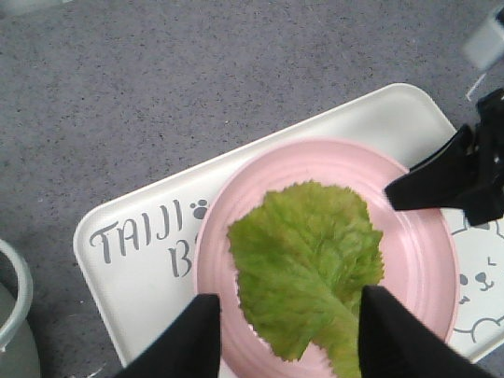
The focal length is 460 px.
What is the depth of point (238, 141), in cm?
45.4
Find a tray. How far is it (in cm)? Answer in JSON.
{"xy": [133, 243], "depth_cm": 39.4}
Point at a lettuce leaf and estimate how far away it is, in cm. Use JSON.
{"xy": [305, 247], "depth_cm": 32.6}
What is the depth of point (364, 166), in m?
0.378
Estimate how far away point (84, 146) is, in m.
0.432
